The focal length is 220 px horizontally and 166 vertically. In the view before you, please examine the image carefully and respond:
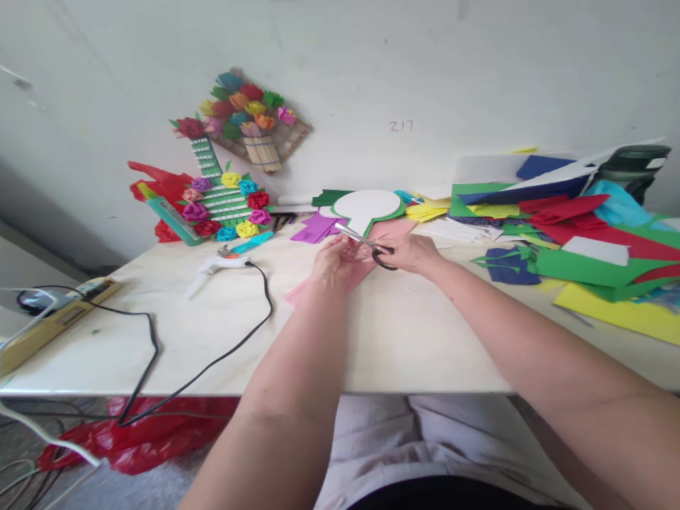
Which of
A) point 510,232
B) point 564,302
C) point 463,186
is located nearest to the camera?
point 564,302

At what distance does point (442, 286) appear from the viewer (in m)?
0.277

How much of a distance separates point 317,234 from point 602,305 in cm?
52.1

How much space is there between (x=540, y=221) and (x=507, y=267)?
13.9 centimetres

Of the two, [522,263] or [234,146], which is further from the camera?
[234,146]

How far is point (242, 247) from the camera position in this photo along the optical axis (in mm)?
575

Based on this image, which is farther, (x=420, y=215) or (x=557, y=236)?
(x=420, y=215)

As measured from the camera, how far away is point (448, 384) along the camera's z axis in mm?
225

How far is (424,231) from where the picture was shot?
0.511 metres

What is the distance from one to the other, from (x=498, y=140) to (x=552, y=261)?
20.92 inches

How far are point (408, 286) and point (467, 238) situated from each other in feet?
0.700

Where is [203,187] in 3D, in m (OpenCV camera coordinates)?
(-0.361, -0.238, 0.615)

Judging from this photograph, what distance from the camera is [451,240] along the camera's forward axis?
45.3 cm

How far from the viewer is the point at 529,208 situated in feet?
1.372

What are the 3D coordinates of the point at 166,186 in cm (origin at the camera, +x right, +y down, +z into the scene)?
(-44.9, -23.6, 60.9)

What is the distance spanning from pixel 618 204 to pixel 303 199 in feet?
2.429

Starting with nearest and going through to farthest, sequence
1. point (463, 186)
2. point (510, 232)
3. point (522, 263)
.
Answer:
point (522, 263)
point (510, 232)
point (463, 186)

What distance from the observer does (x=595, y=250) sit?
329 millimetres

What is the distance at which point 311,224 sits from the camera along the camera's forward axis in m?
0.632

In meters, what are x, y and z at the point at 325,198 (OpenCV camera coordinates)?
(-0.044, -0.238, 0.711)

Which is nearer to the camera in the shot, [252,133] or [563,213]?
[563,213]

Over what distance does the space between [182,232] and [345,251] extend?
0.462 m

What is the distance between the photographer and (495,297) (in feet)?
0.772
